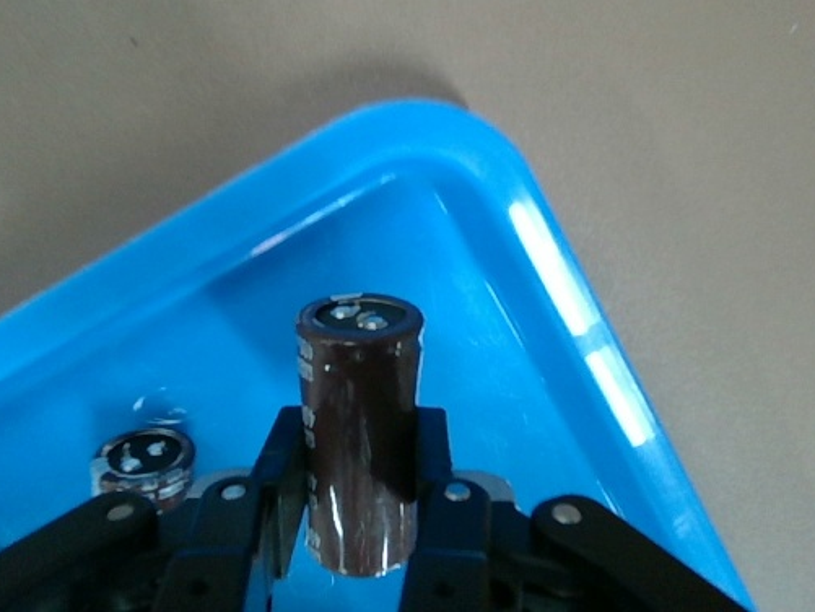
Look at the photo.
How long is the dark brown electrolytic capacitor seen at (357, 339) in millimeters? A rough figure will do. ~65 mm
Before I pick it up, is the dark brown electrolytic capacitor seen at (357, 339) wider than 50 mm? no
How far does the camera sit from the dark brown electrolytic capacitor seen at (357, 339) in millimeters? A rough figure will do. ~135 mm
